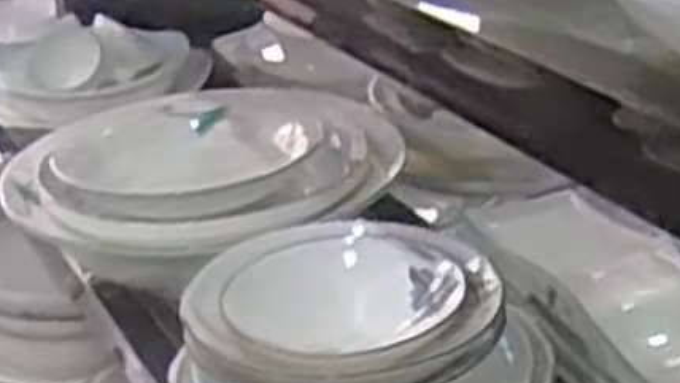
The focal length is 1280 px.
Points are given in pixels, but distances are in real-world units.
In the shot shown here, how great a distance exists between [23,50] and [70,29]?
6.66 inches

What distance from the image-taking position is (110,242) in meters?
1.152

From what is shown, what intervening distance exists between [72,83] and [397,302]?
2.425ft

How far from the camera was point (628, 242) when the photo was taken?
1.096 meters

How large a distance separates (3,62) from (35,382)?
483 mm

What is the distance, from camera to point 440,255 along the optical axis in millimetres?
966

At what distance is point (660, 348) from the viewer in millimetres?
958

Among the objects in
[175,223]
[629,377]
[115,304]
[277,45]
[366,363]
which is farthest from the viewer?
[277,45]

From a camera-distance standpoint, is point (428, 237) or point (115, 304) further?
point (115, 304)

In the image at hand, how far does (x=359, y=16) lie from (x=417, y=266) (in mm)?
1614

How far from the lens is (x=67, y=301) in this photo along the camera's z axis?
1466mm

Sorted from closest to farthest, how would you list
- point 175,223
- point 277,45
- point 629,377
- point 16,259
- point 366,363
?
1. point 366,363
2. point 629,377
3. point 175,223
4. point 16,259
5. point 277,45

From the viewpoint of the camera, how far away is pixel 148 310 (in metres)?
1.289

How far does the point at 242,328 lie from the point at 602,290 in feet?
0.937

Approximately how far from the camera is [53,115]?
1516 millimetres

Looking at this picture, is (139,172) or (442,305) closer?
(442,305)

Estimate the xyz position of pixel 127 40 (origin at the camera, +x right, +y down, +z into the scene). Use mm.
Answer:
(-271, -192, 1636)

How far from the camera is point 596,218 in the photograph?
1136 mm

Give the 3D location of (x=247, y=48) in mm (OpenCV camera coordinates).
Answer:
(-125, -192, 1725)

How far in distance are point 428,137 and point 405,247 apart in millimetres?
312

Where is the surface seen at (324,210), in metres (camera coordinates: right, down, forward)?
(-0.013, 0.017, 1.111)

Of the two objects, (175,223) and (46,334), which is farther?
(46,334)

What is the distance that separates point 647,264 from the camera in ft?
3.467
